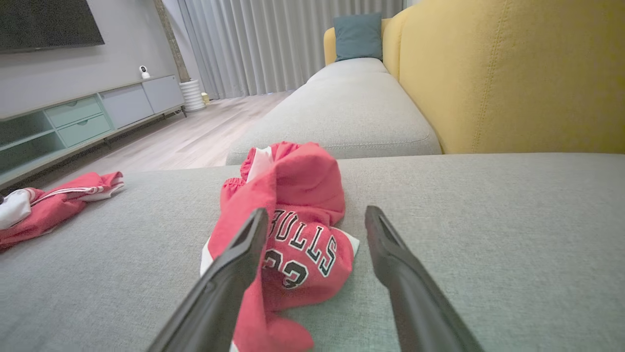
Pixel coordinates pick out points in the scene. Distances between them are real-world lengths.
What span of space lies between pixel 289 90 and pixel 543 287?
3.842m

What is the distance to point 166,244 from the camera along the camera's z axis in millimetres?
259

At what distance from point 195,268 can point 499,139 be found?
54.0cm

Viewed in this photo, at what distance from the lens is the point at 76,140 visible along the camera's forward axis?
1792 millimetres

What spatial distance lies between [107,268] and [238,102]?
11.605 ft

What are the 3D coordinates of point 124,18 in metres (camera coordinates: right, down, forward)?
(-1.980, -1.863, 2.417)

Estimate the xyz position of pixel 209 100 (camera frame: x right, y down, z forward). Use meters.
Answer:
(-1.649, -1.508, 3.808)

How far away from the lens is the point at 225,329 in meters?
0.066

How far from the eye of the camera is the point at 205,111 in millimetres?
3109

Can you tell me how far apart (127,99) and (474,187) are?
2864 millimetres

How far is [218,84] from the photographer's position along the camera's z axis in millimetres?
3724

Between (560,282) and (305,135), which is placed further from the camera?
(305,135)

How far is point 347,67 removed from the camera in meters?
1.726

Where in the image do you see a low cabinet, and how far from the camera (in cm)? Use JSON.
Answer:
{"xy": [73, 118], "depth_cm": 176.7}

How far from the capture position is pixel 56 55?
6.019 feet

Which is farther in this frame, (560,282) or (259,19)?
(259,19)

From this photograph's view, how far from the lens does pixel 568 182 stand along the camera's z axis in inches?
10.22

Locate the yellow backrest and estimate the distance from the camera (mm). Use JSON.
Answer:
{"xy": [512, 74], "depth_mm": 387}

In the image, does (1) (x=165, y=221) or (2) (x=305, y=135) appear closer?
(1) (x=165, y=221)
